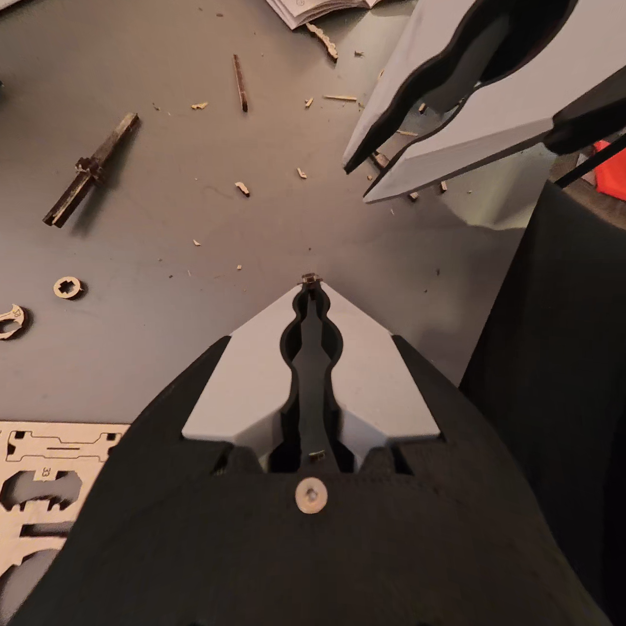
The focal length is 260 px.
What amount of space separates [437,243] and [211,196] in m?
0.16

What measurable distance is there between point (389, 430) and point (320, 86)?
0.831 ft

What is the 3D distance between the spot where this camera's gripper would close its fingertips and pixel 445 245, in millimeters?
107

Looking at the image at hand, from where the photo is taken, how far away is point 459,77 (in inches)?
4.51

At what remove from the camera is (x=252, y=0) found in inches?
8.66

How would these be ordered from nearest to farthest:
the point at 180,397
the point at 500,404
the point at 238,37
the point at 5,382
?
the point at 180,397 < the point at 5,382 < the point at 500,404 < the point at 238,37

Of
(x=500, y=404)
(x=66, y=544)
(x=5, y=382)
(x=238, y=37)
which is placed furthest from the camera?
(x=238, y=37)

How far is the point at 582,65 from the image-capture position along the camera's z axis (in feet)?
0.25

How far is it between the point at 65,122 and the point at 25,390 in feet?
0.54

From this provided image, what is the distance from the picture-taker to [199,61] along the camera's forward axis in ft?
0.64

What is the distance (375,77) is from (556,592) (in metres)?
0.30

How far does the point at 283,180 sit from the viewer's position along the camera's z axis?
0.594 feet

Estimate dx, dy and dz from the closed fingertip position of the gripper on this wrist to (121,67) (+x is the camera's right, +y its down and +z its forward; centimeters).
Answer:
(-13.4, -15.6, 3.2)

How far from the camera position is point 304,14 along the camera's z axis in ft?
0.69

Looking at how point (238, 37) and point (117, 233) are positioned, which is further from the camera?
point (238, 37)

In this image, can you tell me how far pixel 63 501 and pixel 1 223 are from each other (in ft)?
0.49

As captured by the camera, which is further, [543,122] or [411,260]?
[411,260]

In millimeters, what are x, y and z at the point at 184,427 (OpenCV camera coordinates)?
(-32, 28, 65)

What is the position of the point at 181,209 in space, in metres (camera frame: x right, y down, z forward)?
(-0.082, -0.065, 0.164)

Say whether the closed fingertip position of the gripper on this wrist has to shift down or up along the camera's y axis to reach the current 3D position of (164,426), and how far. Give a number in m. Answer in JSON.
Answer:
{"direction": "down", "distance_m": 0.044}

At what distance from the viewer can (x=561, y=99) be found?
0.258ft

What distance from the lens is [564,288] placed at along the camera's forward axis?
203 mm

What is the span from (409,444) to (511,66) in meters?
0.16

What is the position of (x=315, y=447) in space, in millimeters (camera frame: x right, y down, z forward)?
(1, 73, 142)

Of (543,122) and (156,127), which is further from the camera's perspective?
(156,127)

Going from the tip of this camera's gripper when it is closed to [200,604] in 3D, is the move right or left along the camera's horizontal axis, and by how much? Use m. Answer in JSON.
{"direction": "left", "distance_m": 0.016}

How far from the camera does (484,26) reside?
3.67 inches
